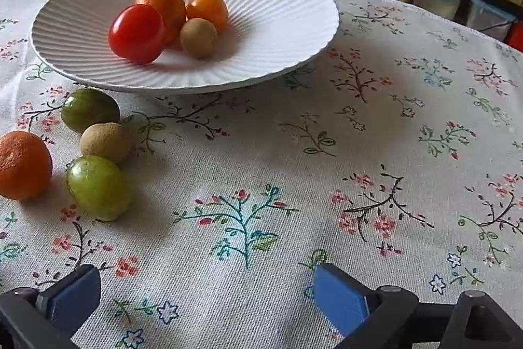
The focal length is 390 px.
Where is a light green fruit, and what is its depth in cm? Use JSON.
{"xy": [99, 185], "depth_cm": 16.7}
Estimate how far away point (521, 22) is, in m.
0.790
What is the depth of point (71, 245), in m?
0.172
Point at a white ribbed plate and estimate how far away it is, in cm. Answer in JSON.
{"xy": [283, 19], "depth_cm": 25.3}
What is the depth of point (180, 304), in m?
0.152
